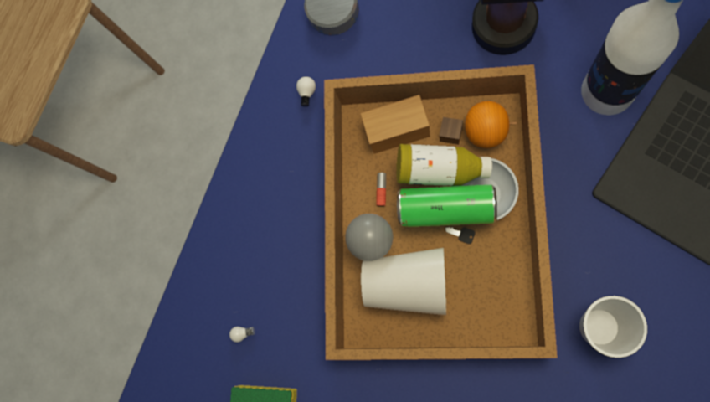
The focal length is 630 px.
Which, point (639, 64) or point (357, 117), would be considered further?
point (357, 117)

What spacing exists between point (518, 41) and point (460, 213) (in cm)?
29.0

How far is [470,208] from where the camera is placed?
2.763ft

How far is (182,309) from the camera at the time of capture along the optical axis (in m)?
0.966

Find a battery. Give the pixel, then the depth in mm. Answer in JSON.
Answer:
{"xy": [381, 189], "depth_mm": 941}

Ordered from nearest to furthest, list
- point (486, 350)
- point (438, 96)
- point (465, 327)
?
point (486, 350) → point (465, 327) → point (438, 96)

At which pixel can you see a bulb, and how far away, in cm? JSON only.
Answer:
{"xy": [241, 333], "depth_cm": 92.5}

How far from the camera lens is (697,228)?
86.9cm

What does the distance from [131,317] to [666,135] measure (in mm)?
1564

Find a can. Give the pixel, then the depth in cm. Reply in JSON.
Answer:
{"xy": [447, 205], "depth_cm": 84.6}

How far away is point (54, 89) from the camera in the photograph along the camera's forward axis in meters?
2.100

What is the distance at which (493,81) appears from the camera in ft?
2.981

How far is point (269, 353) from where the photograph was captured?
933 mm

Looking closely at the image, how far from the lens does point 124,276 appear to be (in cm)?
192.8

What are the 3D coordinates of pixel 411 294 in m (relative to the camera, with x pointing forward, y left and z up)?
(0.836, -0.075, -0.124)

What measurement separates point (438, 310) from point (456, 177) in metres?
0.180

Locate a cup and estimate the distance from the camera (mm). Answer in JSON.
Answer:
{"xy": [614, 327], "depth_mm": 866}

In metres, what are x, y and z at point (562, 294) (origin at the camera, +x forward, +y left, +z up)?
(0.889, -0.292, -0.132)

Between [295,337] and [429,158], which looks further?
[295,337]

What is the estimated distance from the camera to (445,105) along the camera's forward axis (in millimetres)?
968

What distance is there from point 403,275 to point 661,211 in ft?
1.233
